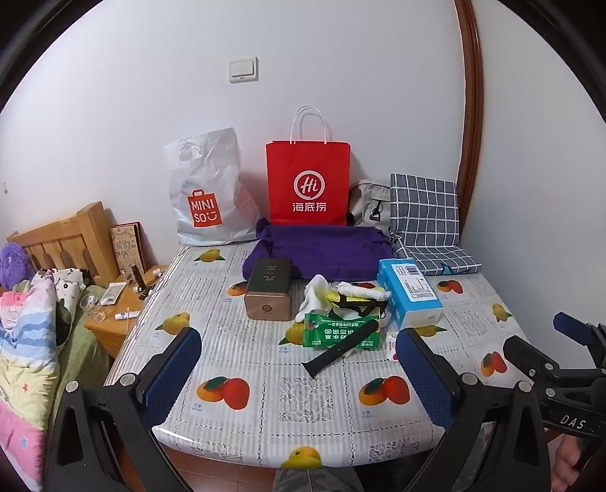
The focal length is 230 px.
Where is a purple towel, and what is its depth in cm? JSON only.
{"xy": [348, 253], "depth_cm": 61.3}
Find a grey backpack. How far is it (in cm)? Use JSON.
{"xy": [369, 195], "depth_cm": 65.6}
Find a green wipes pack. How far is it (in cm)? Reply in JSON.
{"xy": [322, 330], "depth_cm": 36.2}
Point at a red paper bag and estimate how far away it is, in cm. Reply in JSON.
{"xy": [308, 175], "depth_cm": 60.3}
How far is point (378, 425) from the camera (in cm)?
25.5
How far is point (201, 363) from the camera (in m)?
0.339
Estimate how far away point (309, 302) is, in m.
0.395
